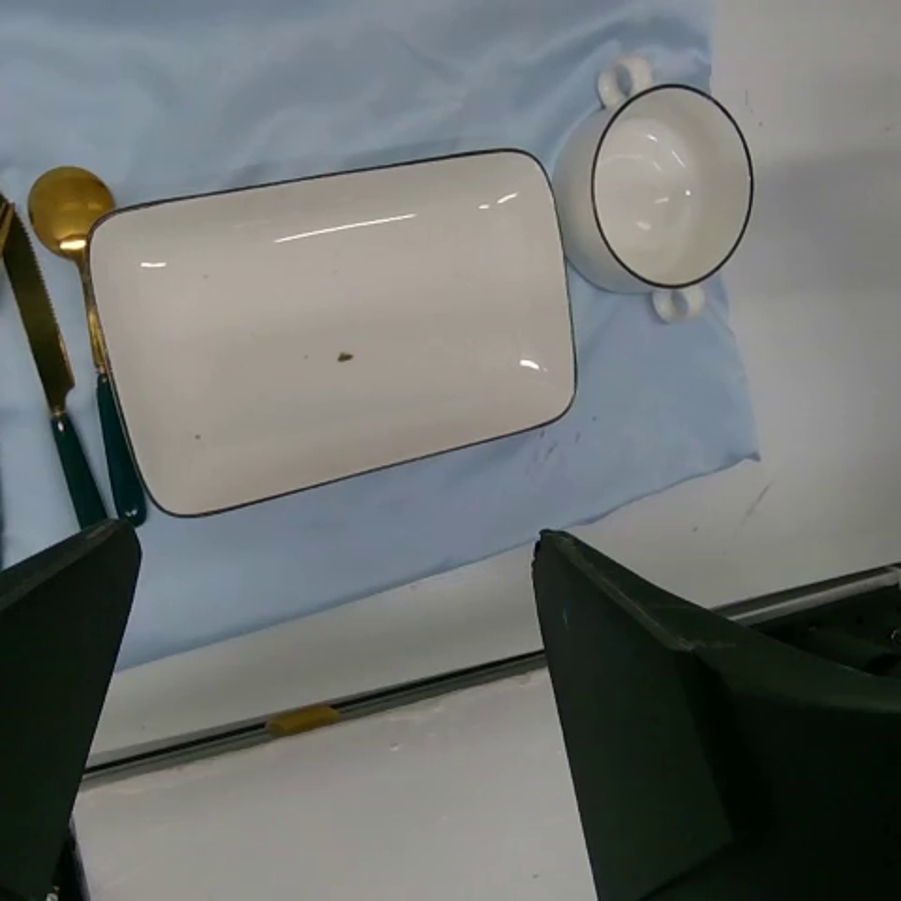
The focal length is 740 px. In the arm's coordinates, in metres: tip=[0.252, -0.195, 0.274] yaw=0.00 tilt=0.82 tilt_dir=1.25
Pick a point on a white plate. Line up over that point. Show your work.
White plate: at (333, 327)
Going straight down, the gripper lands at: (202, 437)
Offset right in the picture ≈ 0.071 m
Offset up in the picture ≈ 0.057 m
Picture right, in the arm's axes = (cos(yaw), sin(yaw)) = (cos(0.00), sin(0.00)) = (1.000, 0.000)
Picture up, in the arm's axes = (-sin(yaw), cos(yaw)) = (0.000, 1.000)
Move = offset right · picture right + offset up · picture up = 0.071 · (1.000, 0.000) + 0.057 · (0.000, 1.000) = (0.071, 0.057) m
Goal = tip + move = (0.252, -0.195) + (0.071, 0.057) = (0.323, -0.138) m
Distance to move = √(0.071² + 0.057²) = 0.091 m
Lined up to begin with (within 0.02 m)? 0.091 ≥ 0.02, so no
